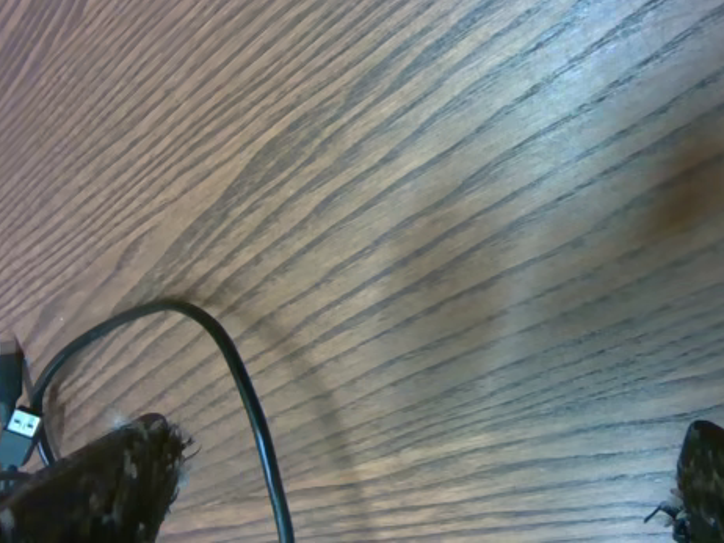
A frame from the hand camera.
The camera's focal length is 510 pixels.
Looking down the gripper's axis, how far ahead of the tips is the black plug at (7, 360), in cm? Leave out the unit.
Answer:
14.5
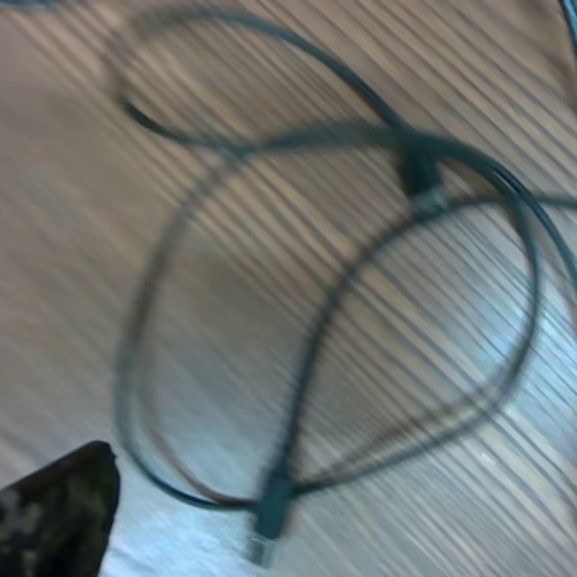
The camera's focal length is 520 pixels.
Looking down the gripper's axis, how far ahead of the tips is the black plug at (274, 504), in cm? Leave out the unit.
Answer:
8.6
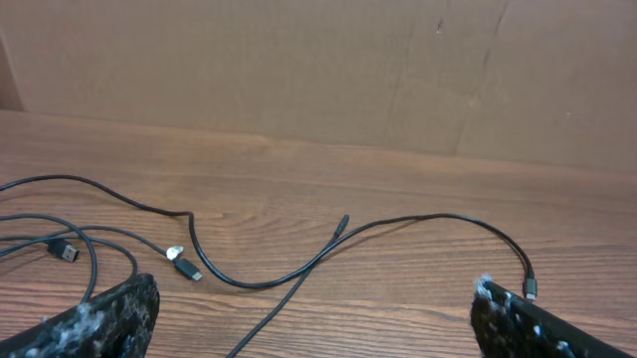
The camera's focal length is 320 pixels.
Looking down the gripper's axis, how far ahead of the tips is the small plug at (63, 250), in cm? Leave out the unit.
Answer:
17.1
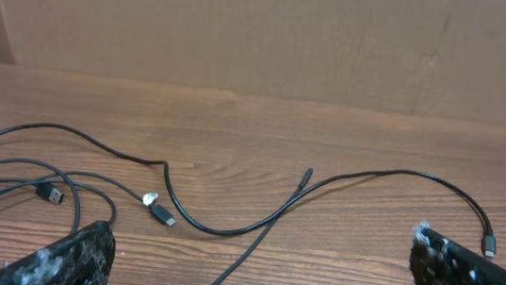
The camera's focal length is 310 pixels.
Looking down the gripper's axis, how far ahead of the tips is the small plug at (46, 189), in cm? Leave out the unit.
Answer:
18.5
